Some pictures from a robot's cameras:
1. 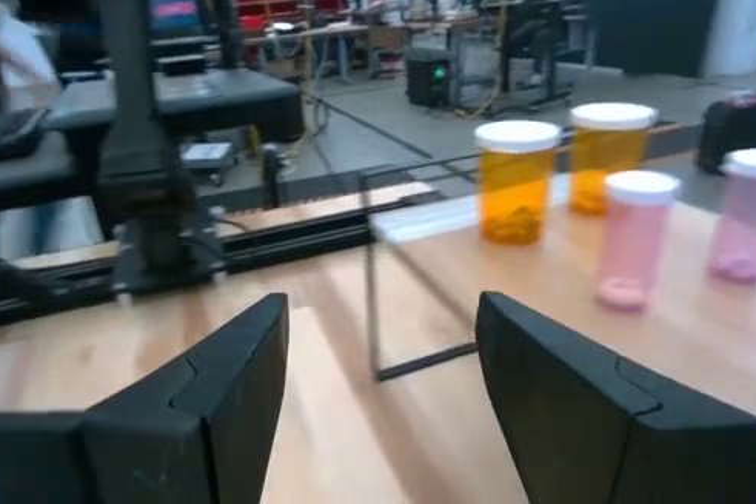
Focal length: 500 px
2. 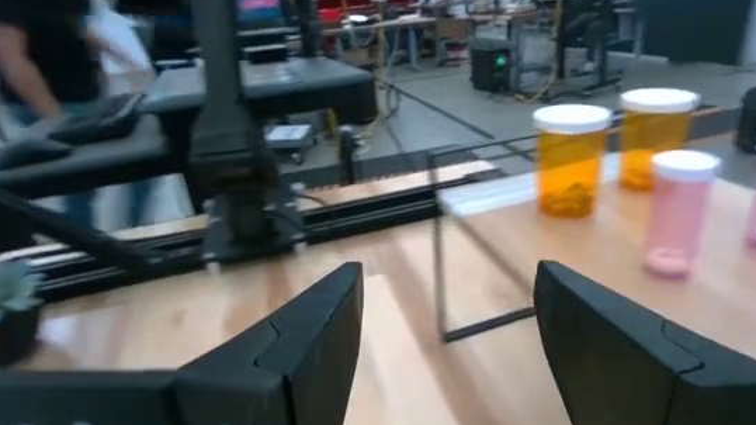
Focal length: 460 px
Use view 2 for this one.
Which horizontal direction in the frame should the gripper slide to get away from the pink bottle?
left

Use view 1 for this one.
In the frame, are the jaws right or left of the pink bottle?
left

